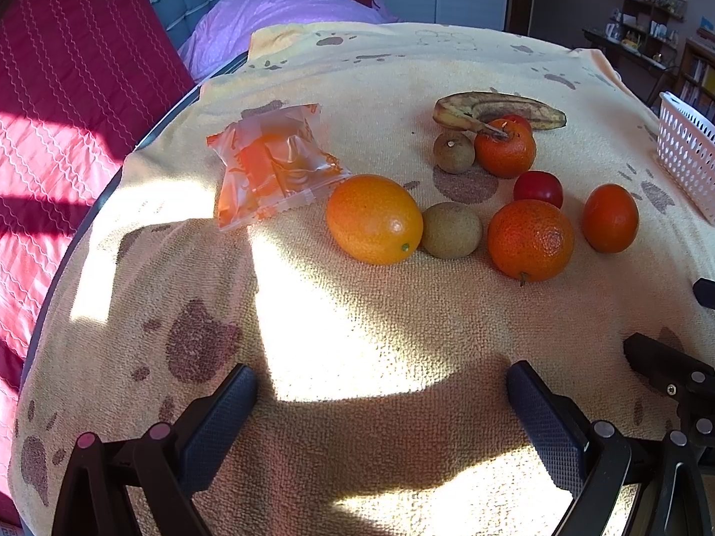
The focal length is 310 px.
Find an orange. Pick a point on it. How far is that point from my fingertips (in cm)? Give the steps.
Where the fingertips would meet: pixel (380, 357), depth ≈ 13.1 cm
Orange: pixel (374, 219), depth ≈ 12.0 cm
Ahead = object depth - fingertip depth = 12.0 - 13.1 = -1.1 cm
Right of the fingertips ≈ -0.3 cm
Down from the fingertips ≈ -5.8 cm
Total distance = sqrt(ahead^2 + right^2 + down^2) = sqrt((-1.1)^2 + (-0.3)^2 + (-5.8)^2) = 5.9 cm
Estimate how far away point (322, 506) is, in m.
0.08
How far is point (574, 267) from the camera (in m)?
0.14
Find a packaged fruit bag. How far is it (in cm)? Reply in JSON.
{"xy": [277, 167], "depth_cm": 13.3}
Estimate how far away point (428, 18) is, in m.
2.58
